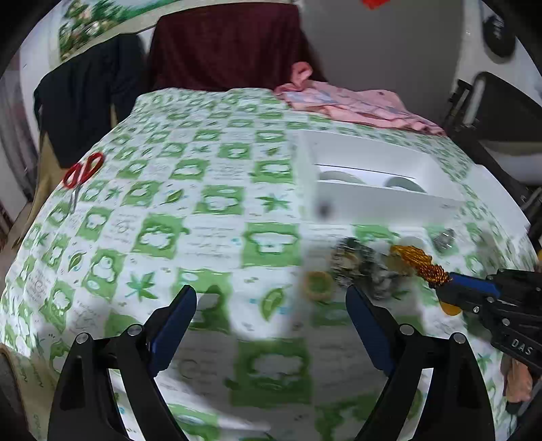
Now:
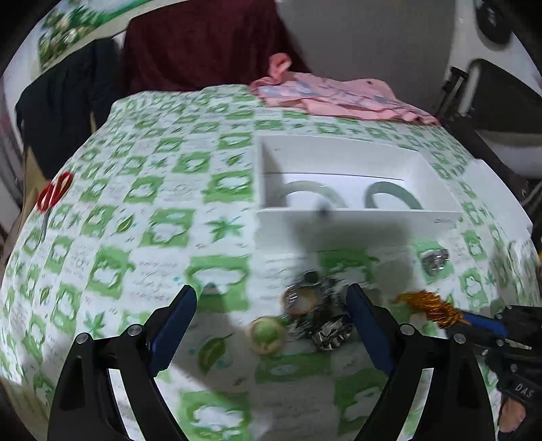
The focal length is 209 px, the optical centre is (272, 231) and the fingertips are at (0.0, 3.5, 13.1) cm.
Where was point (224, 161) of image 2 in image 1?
[264, 152]
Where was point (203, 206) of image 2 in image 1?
[252, 185]
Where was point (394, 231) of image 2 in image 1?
[410, 213]
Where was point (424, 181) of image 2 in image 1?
[432, 177]
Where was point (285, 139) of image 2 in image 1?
[322, 135]
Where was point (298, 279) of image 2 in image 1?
[341, 243]
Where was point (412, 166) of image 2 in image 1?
[423, 165]
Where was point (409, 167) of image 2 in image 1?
[420, 166]
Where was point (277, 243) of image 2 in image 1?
[320, 216]
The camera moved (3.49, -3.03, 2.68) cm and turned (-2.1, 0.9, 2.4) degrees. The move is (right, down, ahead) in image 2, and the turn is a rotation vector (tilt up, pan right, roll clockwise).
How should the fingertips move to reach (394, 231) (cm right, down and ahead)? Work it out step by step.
In image 1: (410, 213)
Lens distortion: too large to triangulate
Depth by eye: about 14.1 cm
Right of the camera: about 9.3 cm
Down from the camera: about 0.0 cm
From the fingertips = (right, down, depth) - fingertips = (9.3, 0.0, 14.1) - (0.0, 3.5, 13.1) = (9.3, -3.5, 1.0) cm
Would closing now pinch that exact spot? no
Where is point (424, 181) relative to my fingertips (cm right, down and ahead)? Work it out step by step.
In image 1: (432, 177)
Lens distortion: too large to triangulate
Depth by eye: about 18.1 cm
Right of the camera: about 16.8 cm
Down from the camera: about -5.5 cm
From the fingertips = (right, down, depth) - fingertips = (16.8, -5.5, 18.1) - (0.0, 3.5, 13.1) = (16.8, -9.0, 5.0) cm
Would closing now pinch that exact spot? no
